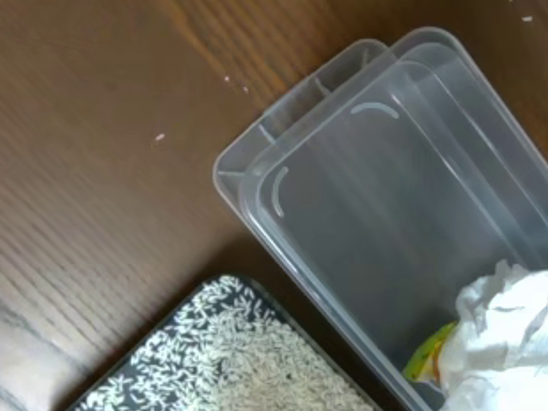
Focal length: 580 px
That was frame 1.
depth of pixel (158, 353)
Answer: 366 millimeters.
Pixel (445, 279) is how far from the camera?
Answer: 391 millimeters.
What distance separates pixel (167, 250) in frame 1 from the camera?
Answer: 368 millimeters.
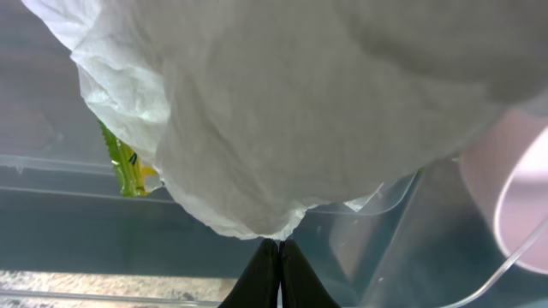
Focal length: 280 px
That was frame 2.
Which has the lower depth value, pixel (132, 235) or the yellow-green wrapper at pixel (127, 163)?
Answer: The yellow-green wrapper at pixel (127, 163).
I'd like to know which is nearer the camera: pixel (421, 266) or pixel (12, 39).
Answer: Pixel (12, 39).
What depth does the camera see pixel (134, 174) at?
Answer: 106 millimeters.
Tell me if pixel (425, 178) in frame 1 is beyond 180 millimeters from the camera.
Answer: Yep.
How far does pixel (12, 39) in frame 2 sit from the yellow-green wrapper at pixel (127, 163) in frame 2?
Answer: 75 millimeters.
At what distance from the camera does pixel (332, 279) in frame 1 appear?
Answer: 381 millimeters.
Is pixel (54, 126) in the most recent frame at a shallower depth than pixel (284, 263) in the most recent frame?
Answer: Nope.
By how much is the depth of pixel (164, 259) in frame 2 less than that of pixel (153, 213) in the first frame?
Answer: 182 millimeters.
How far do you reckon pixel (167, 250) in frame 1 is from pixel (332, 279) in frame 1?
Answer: 108 millimeters.
